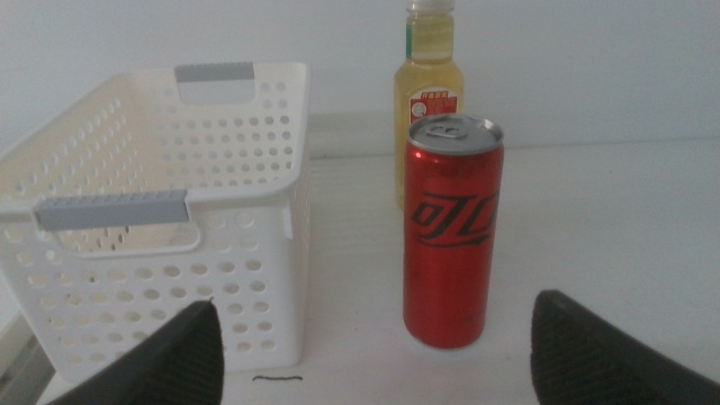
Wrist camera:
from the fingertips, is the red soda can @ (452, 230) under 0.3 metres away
Yes
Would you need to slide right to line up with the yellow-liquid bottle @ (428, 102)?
Yes
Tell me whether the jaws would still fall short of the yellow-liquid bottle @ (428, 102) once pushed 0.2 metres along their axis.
Yes
